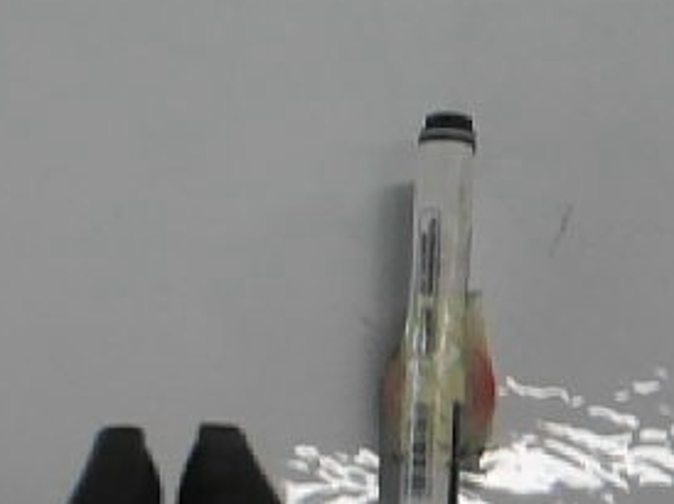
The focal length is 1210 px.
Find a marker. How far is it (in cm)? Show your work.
Pixel: (439, 342)
Edge pixels: (403, 373), (465, 375)
Apparent size = sqrt((465 - 403)^2 + (375 - 373)^2) = 62 px
True size: about 1.6 cm
Depth = focal length * true size / apparent size = 1210 * 1.6 / 62 = 31.2 cm
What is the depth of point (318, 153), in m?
0.356
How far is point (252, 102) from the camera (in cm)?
36.0
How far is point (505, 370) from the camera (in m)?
0.339
